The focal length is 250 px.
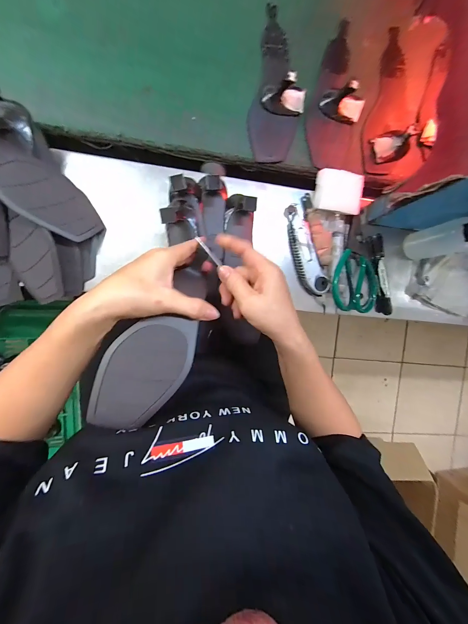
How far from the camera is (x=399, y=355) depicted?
1341 millimetres

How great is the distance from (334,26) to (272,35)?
0.383 feet

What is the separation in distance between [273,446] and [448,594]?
5.84 inches

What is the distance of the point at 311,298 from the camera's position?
431 mm

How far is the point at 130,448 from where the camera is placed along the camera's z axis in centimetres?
21.6

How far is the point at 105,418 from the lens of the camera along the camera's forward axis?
240 mm

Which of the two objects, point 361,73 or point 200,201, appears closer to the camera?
point 200,201

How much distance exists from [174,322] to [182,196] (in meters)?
0.20

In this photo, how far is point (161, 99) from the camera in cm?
39.5

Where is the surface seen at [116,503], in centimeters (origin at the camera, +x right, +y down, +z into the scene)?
(-8.8, 14.3, 18.4)

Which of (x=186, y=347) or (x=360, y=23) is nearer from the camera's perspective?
(x=186, y=347)

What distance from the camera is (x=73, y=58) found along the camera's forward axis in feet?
1.17

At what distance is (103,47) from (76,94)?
0.08 m

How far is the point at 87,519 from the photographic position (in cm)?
17.6

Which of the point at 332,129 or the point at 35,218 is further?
the point at 332,129

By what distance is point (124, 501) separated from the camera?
0.609ft

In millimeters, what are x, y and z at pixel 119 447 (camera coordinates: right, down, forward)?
(-100, 119, 216)

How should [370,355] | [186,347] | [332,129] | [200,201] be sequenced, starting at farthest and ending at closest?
[370,355]
[332,129]
[200,201]
[186,347]

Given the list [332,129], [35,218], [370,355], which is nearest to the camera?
[35,218]

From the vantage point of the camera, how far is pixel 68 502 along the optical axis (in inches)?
7.24

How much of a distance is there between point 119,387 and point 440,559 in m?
0.31

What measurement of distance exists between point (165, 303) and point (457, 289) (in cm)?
49.5

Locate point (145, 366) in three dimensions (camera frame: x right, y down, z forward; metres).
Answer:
(-0.093, 0.057, 0.259)
